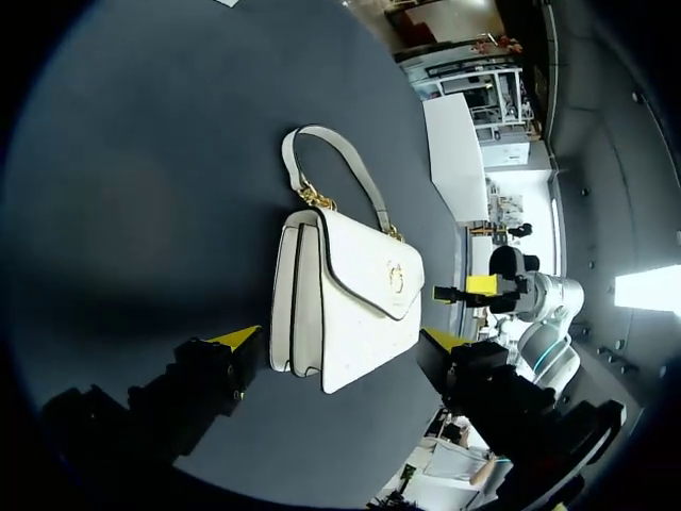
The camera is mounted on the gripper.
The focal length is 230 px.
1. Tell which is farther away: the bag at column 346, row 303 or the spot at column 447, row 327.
the spot at column 447, row 327
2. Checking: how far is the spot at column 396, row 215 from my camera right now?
0.365 meters
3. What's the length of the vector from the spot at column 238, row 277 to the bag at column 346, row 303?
0.083 meters
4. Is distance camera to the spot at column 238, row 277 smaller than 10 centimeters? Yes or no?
no
